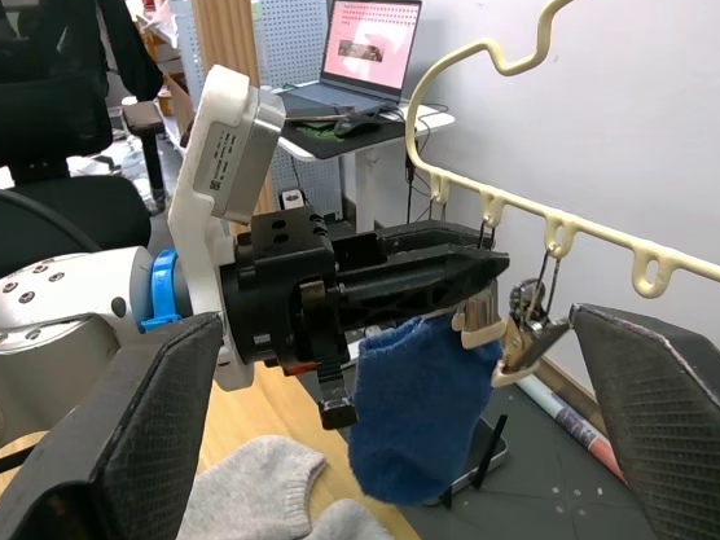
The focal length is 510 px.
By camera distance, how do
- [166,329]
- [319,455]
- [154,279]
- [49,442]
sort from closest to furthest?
[49,442]
[166,329]
[154,279]
[319,455]

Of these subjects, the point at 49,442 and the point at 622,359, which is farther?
the point at 622,359

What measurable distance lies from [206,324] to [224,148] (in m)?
0.083

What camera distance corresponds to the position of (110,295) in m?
0.189

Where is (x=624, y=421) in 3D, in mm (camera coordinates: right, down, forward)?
(46, 26, 87)

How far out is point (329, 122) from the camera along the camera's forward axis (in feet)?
3.844

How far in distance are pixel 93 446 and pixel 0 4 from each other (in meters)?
1.569

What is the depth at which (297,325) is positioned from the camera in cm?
19.6

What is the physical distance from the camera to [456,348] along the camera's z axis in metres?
0.264

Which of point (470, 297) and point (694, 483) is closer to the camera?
point (694, 483)

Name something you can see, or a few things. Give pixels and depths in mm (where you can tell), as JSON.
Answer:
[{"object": "blue sock", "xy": [413, 408], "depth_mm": 288}, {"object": "clip", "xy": [523, 330]}]

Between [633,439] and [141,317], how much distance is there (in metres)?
0.172

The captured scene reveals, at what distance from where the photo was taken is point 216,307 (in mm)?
187

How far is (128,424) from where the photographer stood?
0.212 feet

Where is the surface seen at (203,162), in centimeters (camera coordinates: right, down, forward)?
(-5.1, -3.5, 16.4)

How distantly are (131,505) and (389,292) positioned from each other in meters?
0.139

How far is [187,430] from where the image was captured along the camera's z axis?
0.083 metres

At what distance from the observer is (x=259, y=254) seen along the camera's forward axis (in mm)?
189
